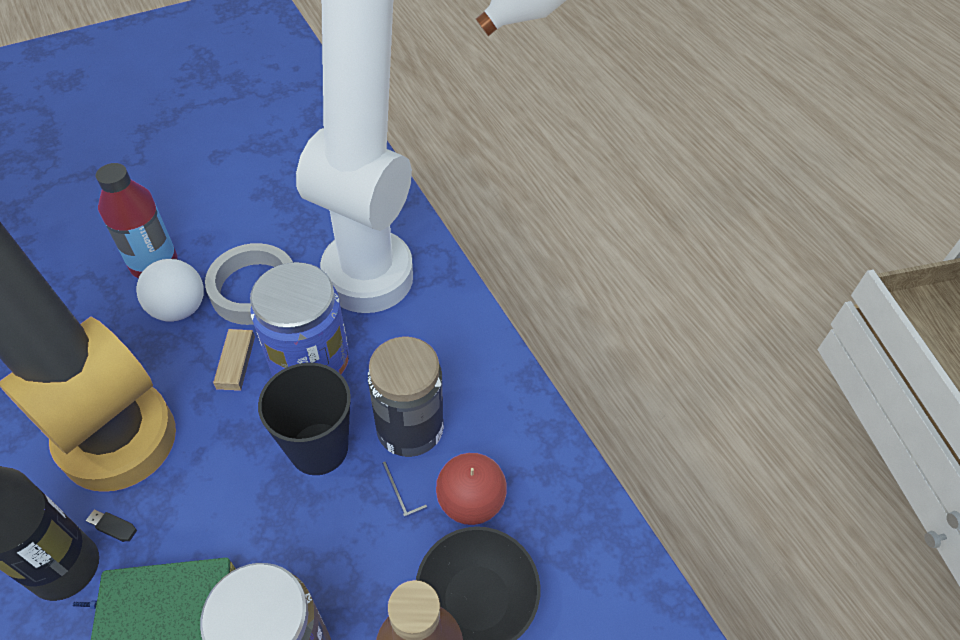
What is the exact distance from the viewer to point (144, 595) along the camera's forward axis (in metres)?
0.649

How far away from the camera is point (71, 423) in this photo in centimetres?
64.3

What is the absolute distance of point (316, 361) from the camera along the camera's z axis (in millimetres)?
761

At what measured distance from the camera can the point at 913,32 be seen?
238.3 cm

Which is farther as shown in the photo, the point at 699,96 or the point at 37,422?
the point at 699,96

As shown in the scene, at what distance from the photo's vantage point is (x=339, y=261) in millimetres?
855

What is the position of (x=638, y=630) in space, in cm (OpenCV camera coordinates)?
(13.7, 26.8, 67.3)

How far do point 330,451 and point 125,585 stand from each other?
0.199 meters

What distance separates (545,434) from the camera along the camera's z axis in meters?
0.783

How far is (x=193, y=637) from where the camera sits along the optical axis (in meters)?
0.630

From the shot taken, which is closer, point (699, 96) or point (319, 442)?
point (319, 442)

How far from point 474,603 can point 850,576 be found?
989 mm

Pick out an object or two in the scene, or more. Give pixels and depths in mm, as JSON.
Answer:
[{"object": "cup", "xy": [308, 414], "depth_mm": 764}, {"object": "USB stick", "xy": [112, 525], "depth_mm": 708}]

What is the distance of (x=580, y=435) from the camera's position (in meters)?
0.783

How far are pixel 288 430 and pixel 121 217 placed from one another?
287 millimetres

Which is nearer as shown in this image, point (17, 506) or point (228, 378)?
point (17, 506)

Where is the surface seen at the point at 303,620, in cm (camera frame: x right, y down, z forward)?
(-12.2, 20.9, 54.2)

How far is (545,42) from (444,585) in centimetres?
194.0
